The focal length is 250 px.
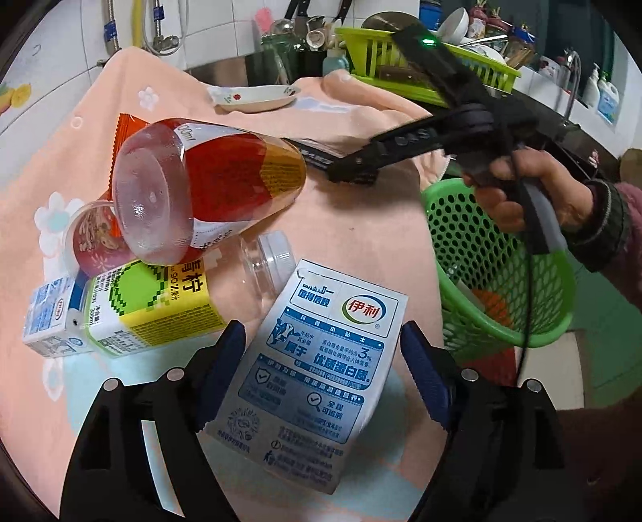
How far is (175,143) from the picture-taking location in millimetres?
74

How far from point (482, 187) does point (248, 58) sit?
2.015 ft

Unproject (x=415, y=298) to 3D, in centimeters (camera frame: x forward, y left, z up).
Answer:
(17.0, -6.7, -2.9)

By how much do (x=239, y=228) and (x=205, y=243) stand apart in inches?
1.17

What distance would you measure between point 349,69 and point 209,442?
0.657 meters

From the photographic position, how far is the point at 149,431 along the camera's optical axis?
0.336 ft

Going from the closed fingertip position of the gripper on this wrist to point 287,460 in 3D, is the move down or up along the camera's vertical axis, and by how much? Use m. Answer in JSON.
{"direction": "down", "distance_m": 0.043}

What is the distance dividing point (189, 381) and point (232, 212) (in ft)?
0.245

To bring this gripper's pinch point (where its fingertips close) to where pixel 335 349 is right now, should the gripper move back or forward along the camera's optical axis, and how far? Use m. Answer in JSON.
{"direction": "back", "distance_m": 0.028}

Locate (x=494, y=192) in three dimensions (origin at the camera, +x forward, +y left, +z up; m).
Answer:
(0.157, -0.136, 0.053)

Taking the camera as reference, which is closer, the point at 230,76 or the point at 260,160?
the point at 260,160

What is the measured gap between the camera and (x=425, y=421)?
117 millimetres

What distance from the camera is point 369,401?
8.7 centimetres

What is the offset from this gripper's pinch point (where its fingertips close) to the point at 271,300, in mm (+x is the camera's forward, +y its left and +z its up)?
(37, 35, 6)

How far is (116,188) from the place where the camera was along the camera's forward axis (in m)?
0.087

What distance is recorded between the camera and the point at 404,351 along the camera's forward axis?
10.8 cm

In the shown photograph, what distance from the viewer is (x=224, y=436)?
7.7 centimetres

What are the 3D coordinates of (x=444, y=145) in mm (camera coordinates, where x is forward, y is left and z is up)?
(131, -77, 72)

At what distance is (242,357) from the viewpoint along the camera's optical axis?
0.100m

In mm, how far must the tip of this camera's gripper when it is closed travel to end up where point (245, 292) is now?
70

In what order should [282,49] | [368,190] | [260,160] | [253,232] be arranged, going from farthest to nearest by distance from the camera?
[282,49] → [368,190] → [253,232] → [260,160]

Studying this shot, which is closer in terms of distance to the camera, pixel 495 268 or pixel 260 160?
pixel 260 160

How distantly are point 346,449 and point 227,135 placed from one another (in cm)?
14.4

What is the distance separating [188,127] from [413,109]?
435 mm

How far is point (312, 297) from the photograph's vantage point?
11.9 centimetres

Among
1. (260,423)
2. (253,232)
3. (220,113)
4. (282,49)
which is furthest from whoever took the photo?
(282,49)
